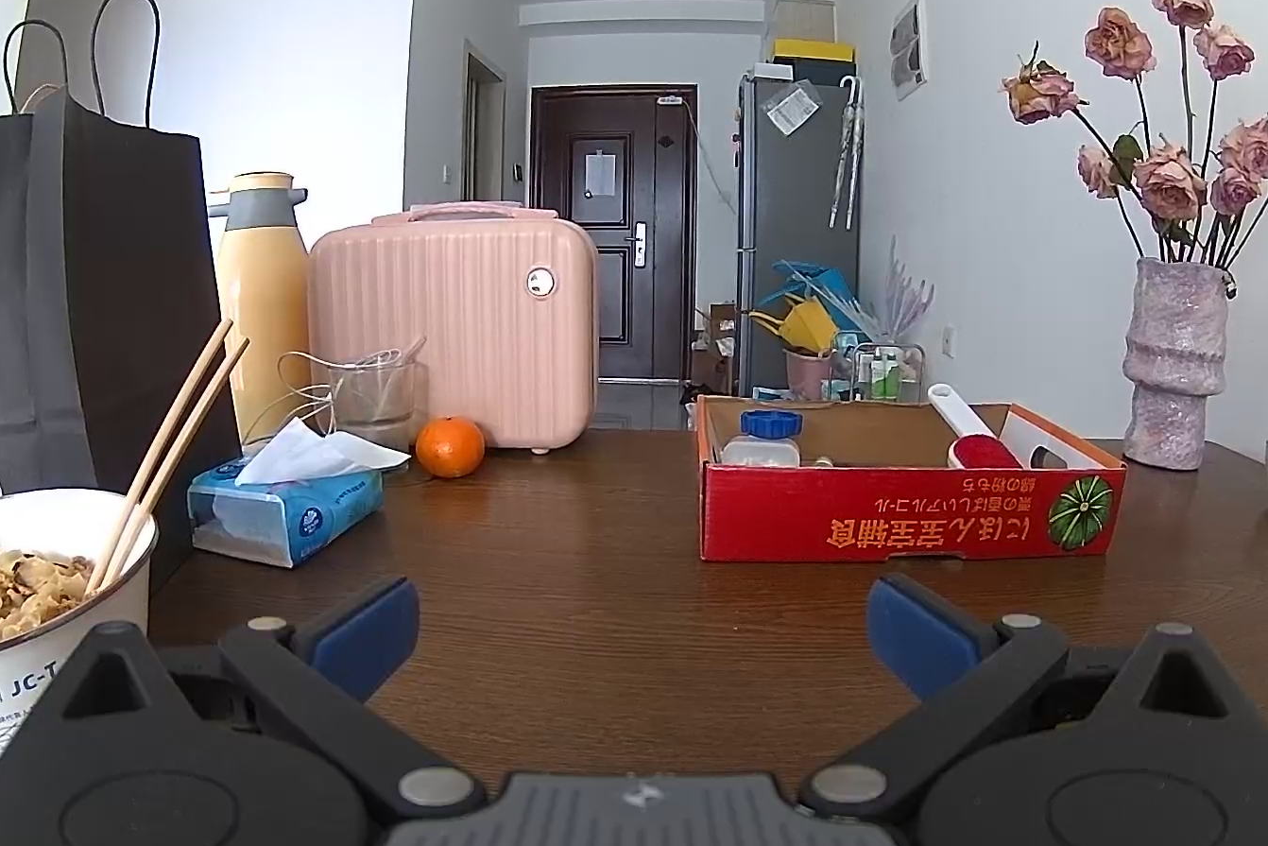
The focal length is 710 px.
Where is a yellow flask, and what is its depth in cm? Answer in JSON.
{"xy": [262, 306], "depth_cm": 69.8}
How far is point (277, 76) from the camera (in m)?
2.650
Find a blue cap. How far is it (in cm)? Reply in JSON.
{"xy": [771, 422], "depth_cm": 59.6}
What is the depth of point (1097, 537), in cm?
45.9
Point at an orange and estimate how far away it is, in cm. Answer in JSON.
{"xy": [452, 446], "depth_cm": 63.3}
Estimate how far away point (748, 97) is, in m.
3.068
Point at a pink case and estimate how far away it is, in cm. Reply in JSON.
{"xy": [456, 335], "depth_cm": 68.8}
